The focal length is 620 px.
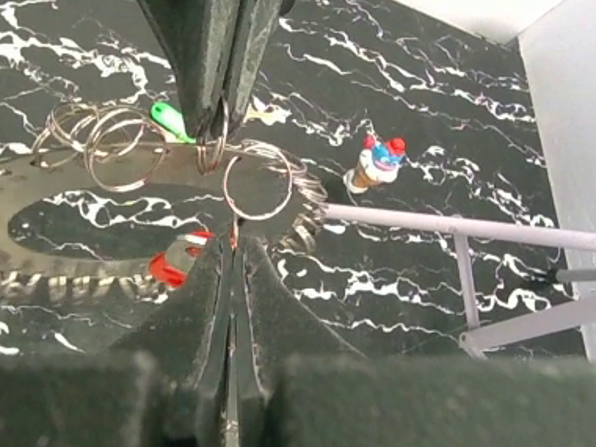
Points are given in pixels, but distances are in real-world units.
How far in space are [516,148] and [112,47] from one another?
53.2 cm

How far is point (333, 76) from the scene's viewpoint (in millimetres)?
684

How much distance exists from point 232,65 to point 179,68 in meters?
0.024

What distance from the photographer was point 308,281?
571 mm

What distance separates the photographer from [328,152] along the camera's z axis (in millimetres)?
641

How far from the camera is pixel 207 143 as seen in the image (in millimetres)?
164

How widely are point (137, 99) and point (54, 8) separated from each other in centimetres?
11.2

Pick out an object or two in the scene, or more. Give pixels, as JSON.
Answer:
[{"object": "keyring", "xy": [259, 215]}, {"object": "green key", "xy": [174, 119]}, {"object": "red key", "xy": [178, 258]}]

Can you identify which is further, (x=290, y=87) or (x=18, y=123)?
(x=290, y=87)

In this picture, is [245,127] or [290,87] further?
[290,87]

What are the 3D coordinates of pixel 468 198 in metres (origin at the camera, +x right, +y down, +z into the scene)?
(0.195, -0.030, 0.729)

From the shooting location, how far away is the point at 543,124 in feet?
2.824

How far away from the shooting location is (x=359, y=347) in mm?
575

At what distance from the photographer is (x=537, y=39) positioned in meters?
0.899

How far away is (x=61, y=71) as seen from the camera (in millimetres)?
509

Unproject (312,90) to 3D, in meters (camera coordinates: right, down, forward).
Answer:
(0.016, -0.144, 0.660)

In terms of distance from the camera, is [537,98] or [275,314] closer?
[275,314]

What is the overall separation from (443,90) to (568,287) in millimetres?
279
